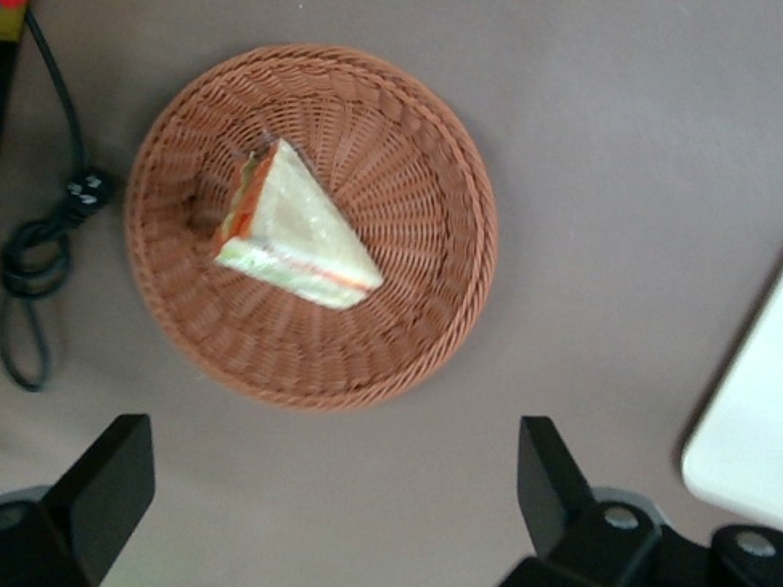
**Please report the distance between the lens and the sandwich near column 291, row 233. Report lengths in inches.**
The sandwich near column 291, row 233 appears at a camera distance of 17.1 inches.

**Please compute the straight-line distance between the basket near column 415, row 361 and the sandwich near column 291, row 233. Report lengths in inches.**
distance from the basket near column 415, row 361 to the sandwich near column 291, row 233 is roughly 6.1 inches

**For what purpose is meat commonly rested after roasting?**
To retain its juices

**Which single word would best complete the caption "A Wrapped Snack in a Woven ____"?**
Basket

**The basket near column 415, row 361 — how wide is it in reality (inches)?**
The real-world width of the basket near column 415, row 361 is close to 11.4 inches.

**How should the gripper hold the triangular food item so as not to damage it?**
Gently, without squeezing

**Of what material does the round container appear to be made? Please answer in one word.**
Wicker

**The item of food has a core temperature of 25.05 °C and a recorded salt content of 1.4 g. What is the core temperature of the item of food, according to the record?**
The core temperature of the item of food is 25.05 °C.

